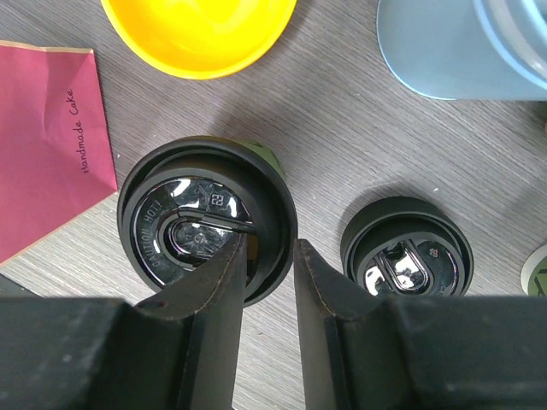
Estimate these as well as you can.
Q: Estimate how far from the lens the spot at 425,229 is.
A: 218 millimetres
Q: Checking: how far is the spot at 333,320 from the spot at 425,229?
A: 188 millimetres
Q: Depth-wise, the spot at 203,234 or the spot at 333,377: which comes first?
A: the spot at 333,377
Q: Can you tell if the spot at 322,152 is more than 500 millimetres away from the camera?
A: no
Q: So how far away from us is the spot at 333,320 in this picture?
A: 52 millimetres
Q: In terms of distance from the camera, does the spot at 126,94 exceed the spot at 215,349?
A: yes
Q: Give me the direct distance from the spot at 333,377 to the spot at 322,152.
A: 204 millimetres
